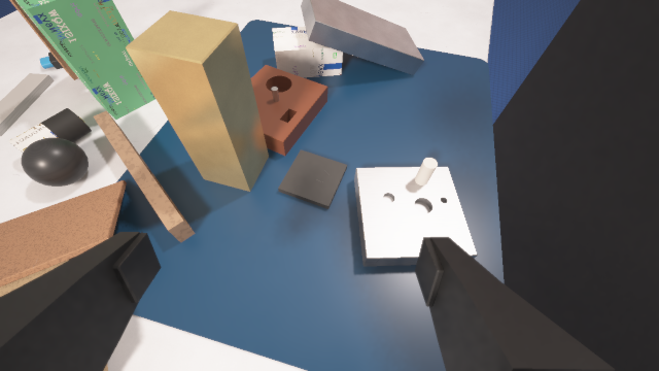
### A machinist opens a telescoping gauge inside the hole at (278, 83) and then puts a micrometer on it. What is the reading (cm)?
Approximately 2.7 cm.

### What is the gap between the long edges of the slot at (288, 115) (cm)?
Approximately 0.9 cm.

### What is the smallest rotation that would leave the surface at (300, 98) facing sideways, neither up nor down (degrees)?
Approximately 90 degrees.

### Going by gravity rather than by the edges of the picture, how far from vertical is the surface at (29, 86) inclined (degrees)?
Approximately 89 degrees.

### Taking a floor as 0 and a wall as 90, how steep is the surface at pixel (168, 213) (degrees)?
Approximately 0 degrees.

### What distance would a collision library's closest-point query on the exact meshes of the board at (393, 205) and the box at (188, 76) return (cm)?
Approximately 8.2 cm.

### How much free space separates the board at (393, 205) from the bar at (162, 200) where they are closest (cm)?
Approximately 12.9 cm.

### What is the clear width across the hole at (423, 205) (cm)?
Approximately 1.4 cm.

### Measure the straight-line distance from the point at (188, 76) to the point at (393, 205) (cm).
Approximately 16.1 cm.

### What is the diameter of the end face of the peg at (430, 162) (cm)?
Approximately 1.1 cm.

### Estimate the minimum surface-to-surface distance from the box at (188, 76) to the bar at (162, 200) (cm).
Approximately 3.0 cm.

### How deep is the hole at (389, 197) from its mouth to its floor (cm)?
Approximately 0.5 cm.

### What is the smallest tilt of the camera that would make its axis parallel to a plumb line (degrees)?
Approximately 33 degrees.

